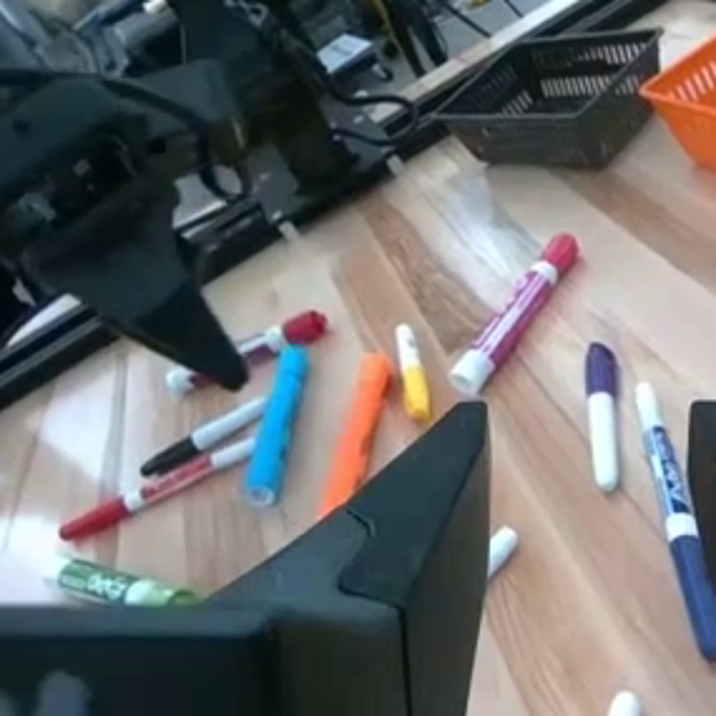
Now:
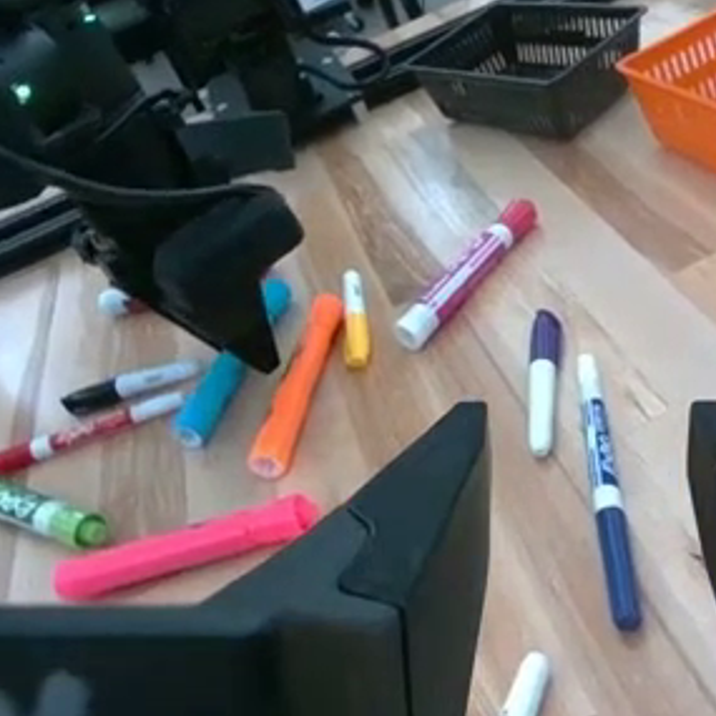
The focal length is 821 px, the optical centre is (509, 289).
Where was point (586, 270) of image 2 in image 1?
[634, 297]
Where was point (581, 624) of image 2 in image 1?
[669, 658]
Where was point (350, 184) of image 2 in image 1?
[394, 239]
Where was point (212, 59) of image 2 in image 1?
[249, 133]
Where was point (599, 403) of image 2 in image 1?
[661, 430]
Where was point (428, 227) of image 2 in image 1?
[474, 272]
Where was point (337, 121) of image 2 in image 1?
[375, 178]
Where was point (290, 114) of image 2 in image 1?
[326, 176]
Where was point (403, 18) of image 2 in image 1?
[428, 66]
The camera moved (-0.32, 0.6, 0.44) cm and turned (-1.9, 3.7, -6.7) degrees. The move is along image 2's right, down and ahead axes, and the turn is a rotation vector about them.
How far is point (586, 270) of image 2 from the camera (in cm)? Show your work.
Same point in image 1: (634, 297)
Lens distortion: small
Without the rotation = (634, 297) rotated by (1.9, -3.7, 6.7) degrees = (580, 281)
Shift in y = 281 - 270 = 11 px
Pixels from centre = 281 - 289 = -8 px
Depth = (focal length * move down - pixels from centre * move ahead) / shift = (821 * 0.6 - (-8) * 0.44) / 11 = (492.6 - (-3.52)) / 11 = 496.12 / 11 = 45.1 cm
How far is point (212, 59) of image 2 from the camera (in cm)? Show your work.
Same point in image 1: (249, 133)
Lens distortion: small
Without the rotation = (249, 133) rotated by (1.9, -3.7, 6.7) degrees = (210, 67)
Shift in y = 67 - 59 = 8 px, too small to triangulate
Depth by eye ≈ 64.5 cm
